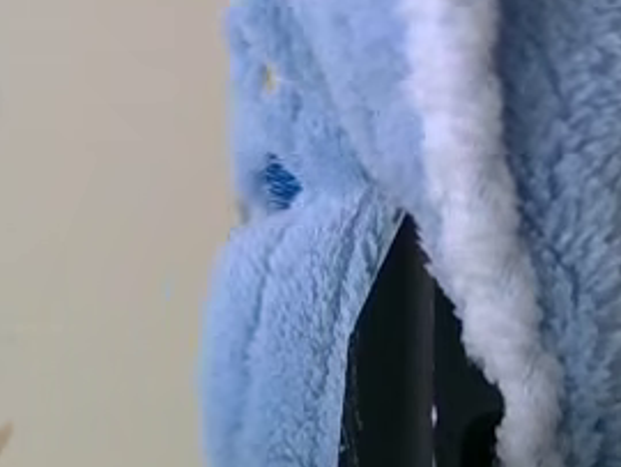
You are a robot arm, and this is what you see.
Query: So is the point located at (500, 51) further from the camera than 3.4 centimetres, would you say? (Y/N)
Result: Y
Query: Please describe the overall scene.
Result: Fluffy light blue fabric with a fuzzy white strip fills much of the view, and it bears a small darker blue patch. A dark, black area shows through a gap in the fabric, and a plain beige surface lies to the left.
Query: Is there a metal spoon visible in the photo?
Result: No, there is no metal spoon visible in the photo.
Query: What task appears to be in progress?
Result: The task appears to involve handling a soft fabric item, although the exact action is unclear.
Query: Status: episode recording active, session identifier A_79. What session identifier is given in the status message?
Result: A_79
